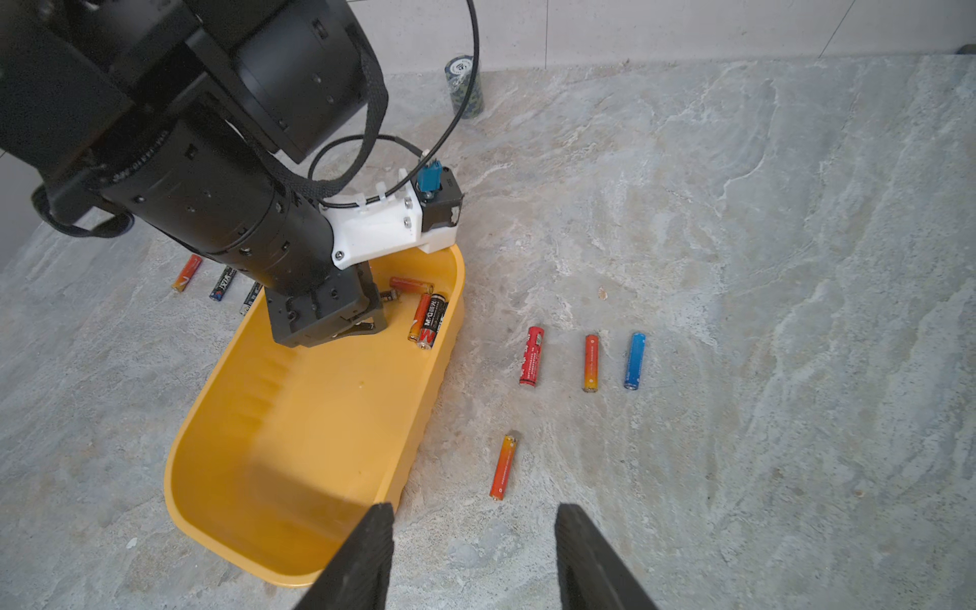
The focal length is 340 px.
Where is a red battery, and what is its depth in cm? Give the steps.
Pixel: (534, 346)
Endpoints: (527, 384), (537, 327)
Apparent size = sqrt((537 - 527)^2 + (384 - 327)^2) = 58 px
Physical size: about 4.7 cm
Depth = focal length * physical size / apparent size = 340 * 4.7 / 58 = 27.6 cm
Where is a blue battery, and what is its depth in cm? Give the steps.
Pixel: (635, 361)
Endpoints: (630, 389), (640, 332)
Apparent size = sqrt((640 - 630)^2 + (389 - 332)^2) = 58 px
Physical size: about 4.4 cm
Depth = focal length * physical size / apparent size = 340 * 4.4 / 58 = 25.8 cm
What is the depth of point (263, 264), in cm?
19.7
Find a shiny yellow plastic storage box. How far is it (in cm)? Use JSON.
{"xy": [296, 443], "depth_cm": 29.9}
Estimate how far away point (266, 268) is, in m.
0.200
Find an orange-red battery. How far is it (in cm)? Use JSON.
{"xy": [178, 286], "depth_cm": 40.1}
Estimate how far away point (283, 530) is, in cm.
26.2
